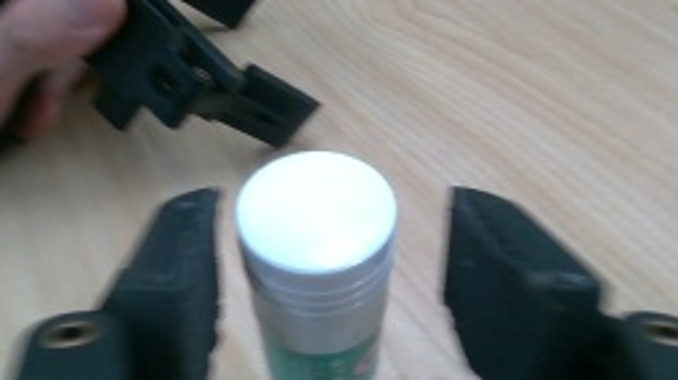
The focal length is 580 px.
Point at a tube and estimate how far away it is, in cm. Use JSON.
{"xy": [317, 290], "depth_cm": 7.8}
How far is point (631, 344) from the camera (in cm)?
6.4
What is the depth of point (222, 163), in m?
0.24
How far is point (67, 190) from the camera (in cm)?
23.8
